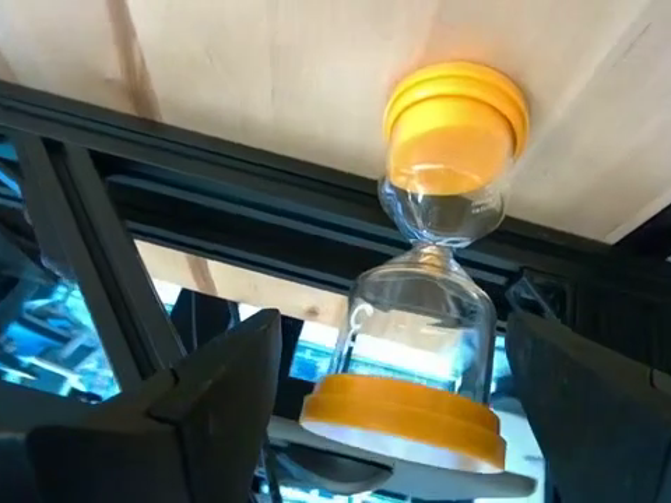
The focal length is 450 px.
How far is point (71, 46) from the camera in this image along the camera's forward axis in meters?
0.16

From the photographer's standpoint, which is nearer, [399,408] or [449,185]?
[399,408]

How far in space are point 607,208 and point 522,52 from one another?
0.07 metres

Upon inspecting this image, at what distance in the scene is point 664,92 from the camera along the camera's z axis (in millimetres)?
115

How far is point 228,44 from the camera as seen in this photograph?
13.9 centimetres

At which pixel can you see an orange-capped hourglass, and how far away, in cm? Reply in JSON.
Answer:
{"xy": [439, 266], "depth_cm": 10.4}

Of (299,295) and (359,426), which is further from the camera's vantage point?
(299,295)

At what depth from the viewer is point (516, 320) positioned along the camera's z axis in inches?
3.81

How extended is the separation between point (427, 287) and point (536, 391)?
3.0cm

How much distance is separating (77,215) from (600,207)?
185 mm

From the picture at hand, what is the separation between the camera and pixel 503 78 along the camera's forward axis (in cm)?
12.2

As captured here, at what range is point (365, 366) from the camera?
9.1cm

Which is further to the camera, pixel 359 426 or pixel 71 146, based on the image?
pixel 71 146

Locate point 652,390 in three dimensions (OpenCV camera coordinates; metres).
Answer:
(0.046, 0.020, 0.064)

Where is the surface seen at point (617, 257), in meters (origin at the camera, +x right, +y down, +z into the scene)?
(0.110, 0.002, 0.171)

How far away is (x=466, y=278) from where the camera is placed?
0.340ft

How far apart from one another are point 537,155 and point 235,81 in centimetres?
10.3

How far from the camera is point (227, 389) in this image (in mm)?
73
